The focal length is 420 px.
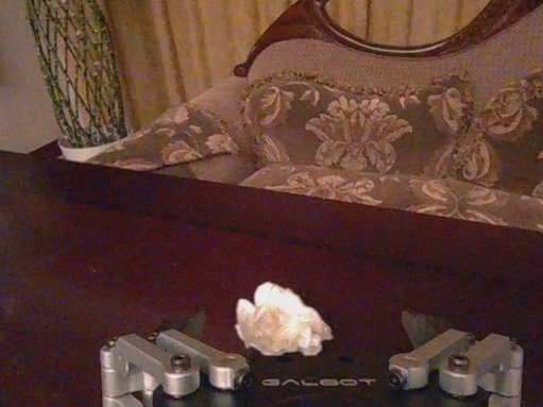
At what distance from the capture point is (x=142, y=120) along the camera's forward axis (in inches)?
102.98

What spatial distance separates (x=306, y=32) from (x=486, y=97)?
0.640 metres

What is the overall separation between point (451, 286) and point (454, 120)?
1.043 metres

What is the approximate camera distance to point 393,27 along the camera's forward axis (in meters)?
1.856

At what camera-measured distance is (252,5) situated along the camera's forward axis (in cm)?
205.5

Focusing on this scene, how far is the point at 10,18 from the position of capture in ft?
7.601

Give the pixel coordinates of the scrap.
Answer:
[280,321]

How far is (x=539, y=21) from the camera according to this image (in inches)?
46.90

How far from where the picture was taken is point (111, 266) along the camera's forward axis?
1.126 feet

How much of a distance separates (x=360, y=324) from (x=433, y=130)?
1.071 metres

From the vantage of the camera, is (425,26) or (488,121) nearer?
(488,121)

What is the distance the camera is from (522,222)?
1.004m

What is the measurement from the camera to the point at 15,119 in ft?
7.906

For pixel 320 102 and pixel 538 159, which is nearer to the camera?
pixel 538 159

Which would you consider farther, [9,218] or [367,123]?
[367,123]

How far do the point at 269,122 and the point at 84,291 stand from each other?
108.8cm

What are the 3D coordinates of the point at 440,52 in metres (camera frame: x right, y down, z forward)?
(0.548, -0.489, 1.348)

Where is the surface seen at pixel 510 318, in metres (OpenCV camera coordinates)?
(0.157, 0.075, 0.263)
